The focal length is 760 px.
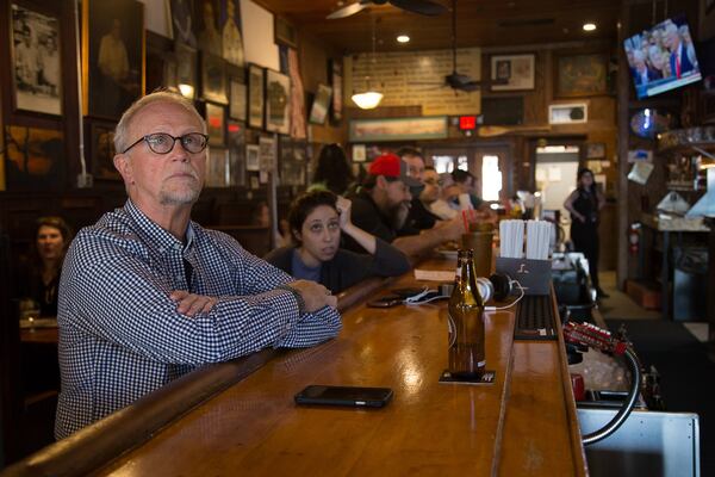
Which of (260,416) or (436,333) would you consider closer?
(260,416)

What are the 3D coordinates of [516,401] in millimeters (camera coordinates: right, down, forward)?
(308, 315, 1470)

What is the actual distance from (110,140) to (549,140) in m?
8.51

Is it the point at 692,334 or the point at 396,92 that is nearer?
the point at 692,334

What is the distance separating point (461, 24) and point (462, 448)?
10.5 metres

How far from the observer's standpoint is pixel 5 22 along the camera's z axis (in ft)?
15.9

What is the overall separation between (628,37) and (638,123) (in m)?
1.09

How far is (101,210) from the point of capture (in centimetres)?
592

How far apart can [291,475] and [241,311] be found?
720 mm

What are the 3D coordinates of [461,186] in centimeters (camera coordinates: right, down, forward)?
(119, -59, 864)

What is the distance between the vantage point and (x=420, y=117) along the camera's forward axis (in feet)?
43.2

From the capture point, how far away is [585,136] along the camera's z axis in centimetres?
1252

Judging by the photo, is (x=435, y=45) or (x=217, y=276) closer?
(x=217, y=276)

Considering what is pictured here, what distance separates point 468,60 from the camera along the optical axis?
42.1 ft

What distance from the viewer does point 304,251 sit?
11.6 ft

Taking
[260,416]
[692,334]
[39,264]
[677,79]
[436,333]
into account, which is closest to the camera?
[260,416]

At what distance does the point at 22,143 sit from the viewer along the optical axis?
512cm

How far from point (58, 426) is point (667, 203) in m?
7.85

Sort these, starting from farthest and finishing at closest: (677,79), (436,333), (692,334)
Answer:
(677,79)
(692,334)
(436,333)

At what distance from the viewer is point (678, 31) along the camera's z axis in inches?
336

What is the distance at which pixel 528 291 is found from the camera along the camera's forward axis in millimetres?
2883

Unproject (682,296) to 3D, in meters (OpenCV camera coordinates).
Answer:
(3.26, 0.58, 7.63)

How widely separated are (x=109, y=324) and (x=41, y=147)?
13.3ft
